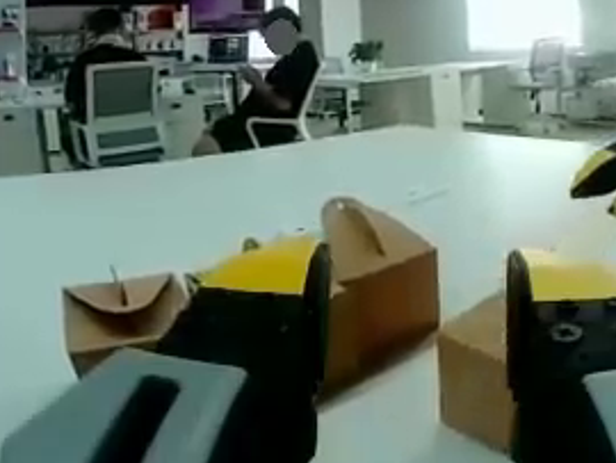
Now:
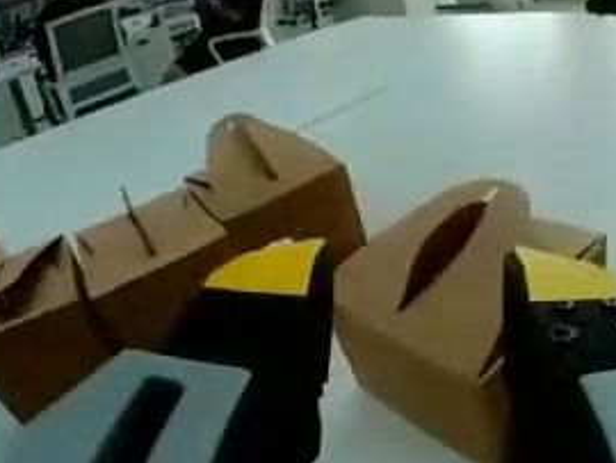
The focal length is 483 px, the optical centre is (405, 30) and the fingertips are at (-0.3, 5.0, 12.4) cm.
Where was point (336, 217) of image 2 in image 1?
[424, 292]
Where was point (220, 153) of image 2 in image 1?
[336, 226]
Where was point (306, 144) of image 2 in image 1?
[406, 230]
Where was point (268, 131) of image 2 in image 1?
[375, 214]
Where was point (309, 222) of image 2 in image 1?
[403, 292]
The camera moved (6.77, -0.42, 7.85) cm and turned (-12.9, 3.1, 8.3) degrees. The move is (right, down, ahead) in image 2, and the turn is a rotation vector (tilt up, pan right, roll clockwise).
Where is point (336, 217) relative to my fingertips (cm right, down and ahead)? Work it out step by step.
In image 1: (424, 292)
Lens distortion: too large to triangulate
Estimated depth ~ 31.9 cm
Right of the camera ~ -4.9 cm
Down from the camera ~ 13.2 cm
Offset = (right, down, depth) - fingertips = (-4.9, 13.2, 31.9) - (-0.3, 5.0, 12.4) = (-4.6, 8.2, 19.5) cm
Between the fingers? no
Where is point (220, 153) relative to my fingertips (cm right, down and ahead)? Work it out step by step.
In image 1: (336, 226)
Lens distortion: too large to triangulate
Estimated depth ~ 31.4 cm
Right of the camera ~ -13.0 cm
Down from the camera ~ 8.7 cm
Offset = (right, down, depth) - fingertips = (-13.0, 8.7, 31.4) - (-0.3, 5.0, 12.4) = (-12.7, 3.7, 19.0) cm
Between the fingers? no
